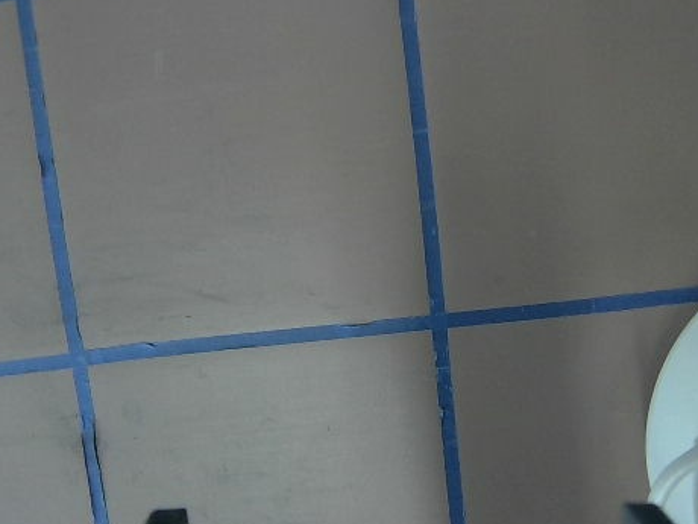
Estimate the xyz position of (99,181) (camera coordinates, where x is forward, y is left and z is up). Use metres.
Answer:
(0.450, 0.160, 0.052)

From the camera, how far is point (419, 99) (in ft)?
1.429

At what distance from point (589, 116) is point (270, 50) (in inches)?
7.90

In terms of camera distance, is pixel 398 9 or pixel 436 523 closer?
pixel 398 9

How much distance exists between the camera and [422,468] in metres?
0.459

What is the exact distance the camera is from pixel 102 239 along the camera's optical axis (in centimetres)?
45.3

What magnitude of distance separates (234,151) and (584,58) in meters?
0.223

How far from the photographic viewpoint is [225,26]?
43.6 centimetres

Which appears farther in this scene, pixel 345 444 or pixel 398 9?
pixel 345 444

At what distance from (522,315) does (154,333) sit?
0.782ft

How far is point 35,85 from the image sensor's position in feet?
1.460

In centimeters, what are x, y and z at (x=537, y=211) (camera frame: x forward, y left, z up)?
(43.9, -11.8, 3.1)

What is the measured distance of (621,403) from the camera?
0.449m

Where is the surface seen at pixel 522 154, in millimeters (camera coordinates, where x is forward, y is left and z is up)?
(436, -108, 67)

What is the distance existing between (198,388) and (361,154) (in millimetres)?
186

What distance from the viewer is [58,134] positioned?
448mm

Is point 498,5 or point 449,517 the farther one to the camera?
point 449,517

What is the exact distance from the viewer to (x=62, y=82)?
0.444 meters

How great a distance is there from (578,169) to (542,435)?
0.171m

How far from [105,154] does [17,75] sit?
0.074 metres

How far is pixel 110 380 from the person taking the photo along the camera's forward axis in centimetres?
46.3
